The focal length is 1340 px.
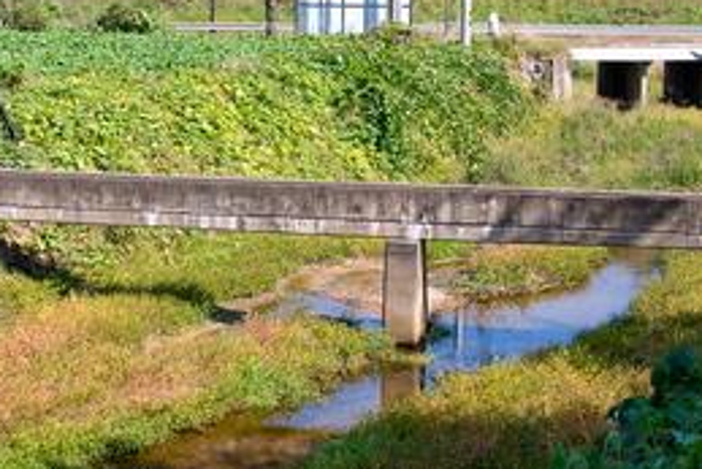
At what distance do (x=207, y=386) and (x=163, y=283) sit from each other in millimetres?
4431

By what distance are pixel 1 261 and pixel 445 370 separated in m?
6.51

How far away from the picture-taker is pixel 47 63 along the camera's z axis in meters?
27.7

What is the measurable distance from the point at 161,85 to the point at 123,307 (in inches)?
313

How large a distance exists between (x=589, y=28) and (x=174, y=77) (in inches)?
962

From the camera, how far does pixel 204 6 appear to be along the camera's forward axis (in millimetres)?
53149

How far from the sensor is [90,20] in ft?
141

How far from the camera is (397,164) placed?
2775 cm

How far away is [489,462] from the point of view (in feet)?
39.3

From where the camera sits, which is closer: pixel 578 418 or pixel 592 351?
pixel 578 418

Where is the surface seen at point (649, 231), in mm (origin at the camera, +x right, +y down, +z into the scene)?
(3600, -51, 16980)

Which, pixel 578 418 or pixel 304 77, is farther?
pixel 304 77

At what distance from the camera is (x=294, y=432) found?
47.6ft

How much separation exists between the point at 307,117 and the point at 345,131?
112cm

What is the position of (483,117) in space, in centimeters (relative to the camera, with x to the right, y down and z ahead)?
(295, -264, 3060)

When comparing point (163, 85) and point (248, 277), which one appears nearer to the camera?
point (248, 277)

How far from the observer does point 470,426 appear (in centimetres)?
1323

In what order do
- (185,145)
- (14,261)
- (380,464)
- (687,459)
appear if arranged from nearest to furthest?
(687,459) < (380,464) < (14,261) < (185,145)

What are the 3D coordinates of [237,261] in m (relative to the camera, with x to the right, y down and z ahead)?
(-1.80, 0.43, 21.15)

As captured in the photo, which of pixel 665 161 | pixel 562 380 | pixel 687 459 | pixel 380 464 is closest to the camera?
pixel 687 459

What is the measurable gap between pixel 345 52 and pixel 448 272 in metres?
9.04

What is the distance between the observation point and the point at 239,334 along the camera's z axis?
1697cm

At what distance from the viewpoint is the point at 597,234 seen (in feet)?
56.5
